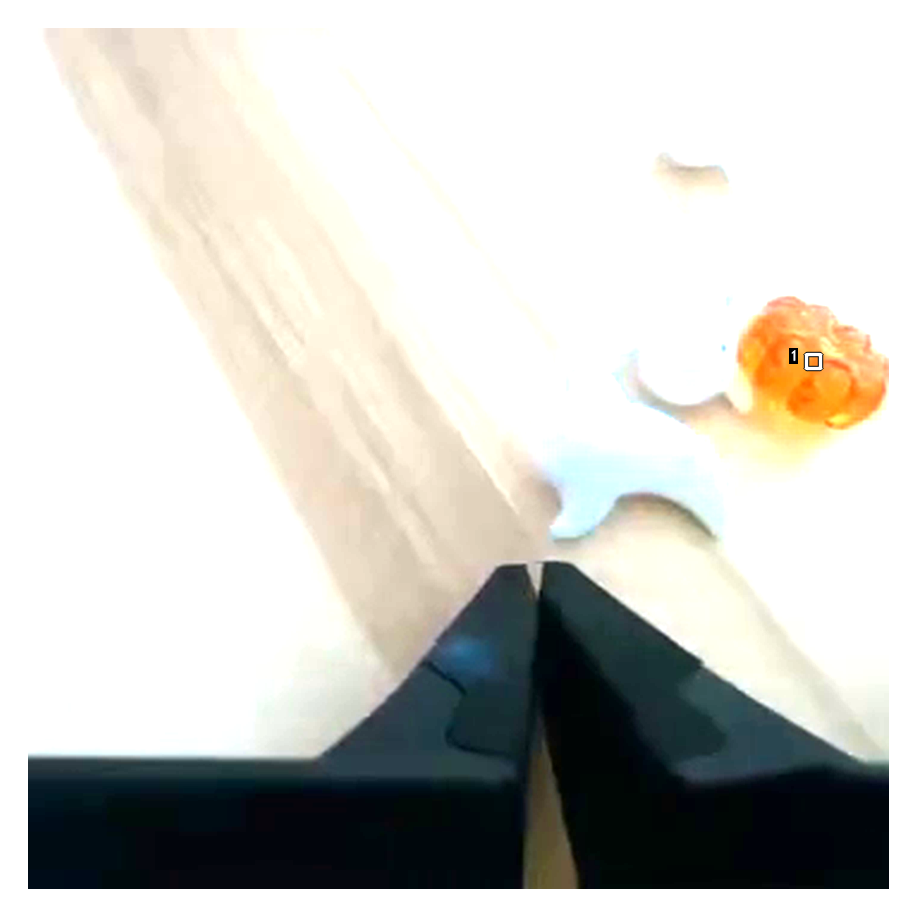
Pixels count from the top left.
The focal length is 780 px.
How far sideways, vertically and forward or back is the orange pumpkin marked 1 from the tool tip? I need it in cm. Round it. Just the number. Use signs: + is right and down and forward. (5, -3, 2)
